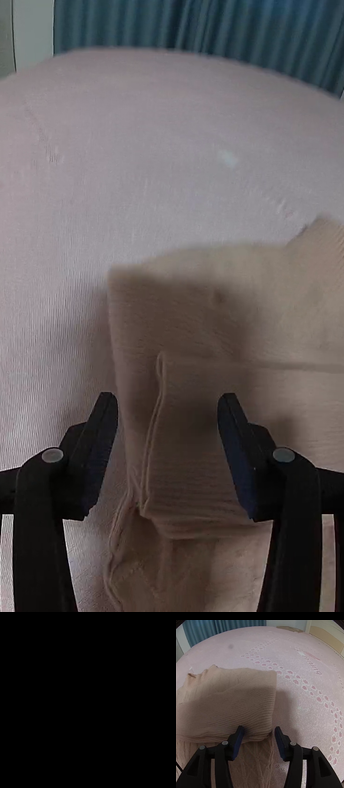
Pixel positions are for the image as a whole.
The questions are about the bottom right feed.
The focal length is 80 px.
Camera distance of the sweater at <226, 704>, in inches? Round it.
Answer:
5 inches
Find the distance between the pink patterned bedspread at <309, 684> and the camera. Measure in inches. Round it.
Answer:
7 inches
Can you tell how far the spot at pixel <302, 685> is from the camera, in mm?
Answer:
177 millimeters
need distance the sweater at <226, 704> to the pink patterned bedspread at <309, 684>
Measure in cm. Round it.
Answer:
20 centimeters
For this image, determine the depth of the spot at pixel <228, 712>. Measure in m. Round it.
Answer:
0.12 meters
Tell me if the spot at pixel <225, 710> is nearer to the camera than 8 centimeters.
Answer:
no
